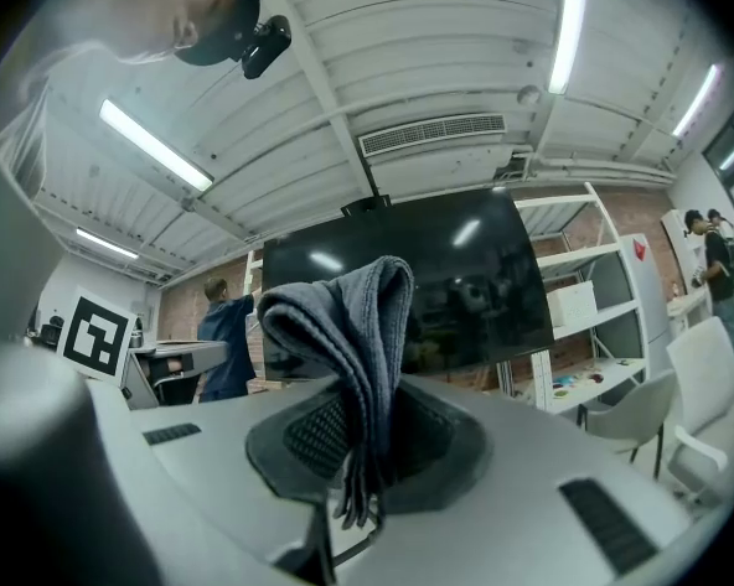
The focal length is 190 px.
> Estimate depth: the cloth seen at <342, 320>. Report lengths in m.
It's roughly 0.09 metres from the lens.
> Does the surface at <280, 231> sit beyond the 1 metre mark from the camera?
yep
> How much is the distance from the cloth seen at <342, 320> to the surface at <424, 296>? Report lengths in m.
Straight line: 0.62 metres.
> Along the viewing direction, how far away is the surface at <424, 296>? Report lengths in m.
That's 0.67 metres.
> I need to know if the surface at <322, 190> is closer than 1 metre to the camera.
nope
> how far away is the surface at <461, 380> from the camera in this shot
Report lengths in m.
Approximately 1.42 metres.
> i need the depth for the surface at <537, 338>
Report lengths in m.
Maybe 0.54 metres.
